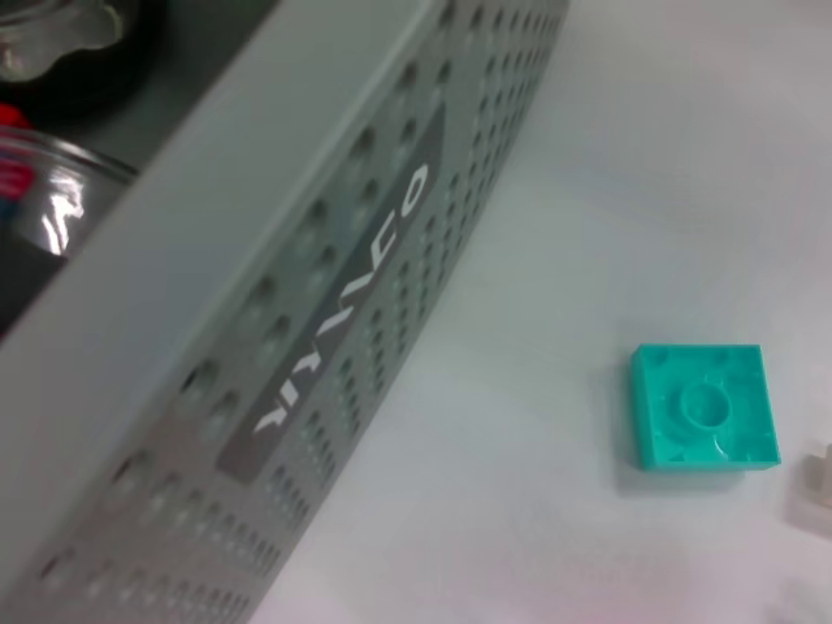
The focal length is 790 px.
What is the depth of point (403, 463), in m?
0.204
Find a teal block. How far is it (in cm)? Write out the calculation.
Pixel: (700, 397)
Edge pixels: (705, 346), (705, 469)
Apparent size = 469 − 346 = 123 px
True size ≈ 3.3 cm
Depth = focal length × true size ÷ apparent size = 790 × 3.3 ÷ 123 = 21.2 cm
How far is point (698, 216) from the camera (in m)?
0.233
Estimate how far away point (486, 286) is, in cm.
22.2
